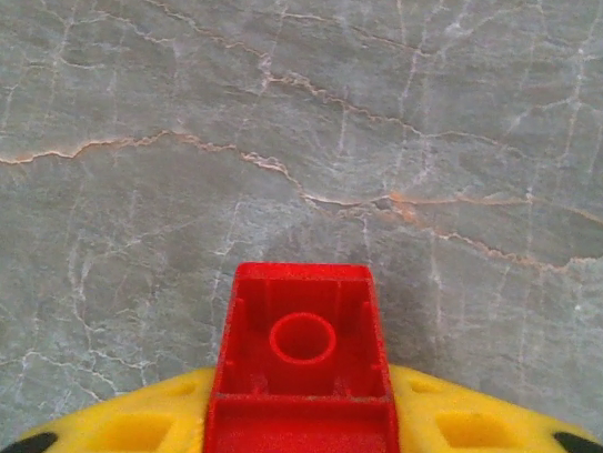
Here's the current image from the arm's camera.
- The point at (109, 262) is how far from the red lego at (300, 350)? No need to be exact. Answer in a sentence.
- The red lego at (300, 350) and the point at (109, 262) are 7 centimeters apart.
- For this image, determine the depth of the point at (463, 299). No need to be exact. Answer in a sentence.
- Measured from the camera, the point at (463, 299) is 12 centimeters away.
- Answer this for the image: the red lego at (300, 350) closer to the camera than the point at (250, 431)?
- No.
- How far off is the point at (109, 262) from whoever took this picture? No need to be exact. Tell me briefly.
- The camera depth at the point at (109, 262) is 14 centimeters.
- From the camera, how far is the point at (579, 46)? No need to be exact. Answer in a sentence.
- In this image, the depth of the point at (579, 46) is roughly 12 centimeters.
- what depth is the point at (344, 178) at
No need to be exact. Answer in a sentence.
- Along the camera's viewing axis, the point at (344, 178) is 13 centimeters out.
- distance camera the point at (571, 188)
No need to be exact. Answer in a sentence.
- The point at (571, 188) lies at roughly 12 centimeters from the camera.
- Estimate the camera's range to the point at (285, 240). No need to be exact. Answer in a sentence.
- In camera coordinates, the point at (285, 240) has a depth of 13 centimeters.
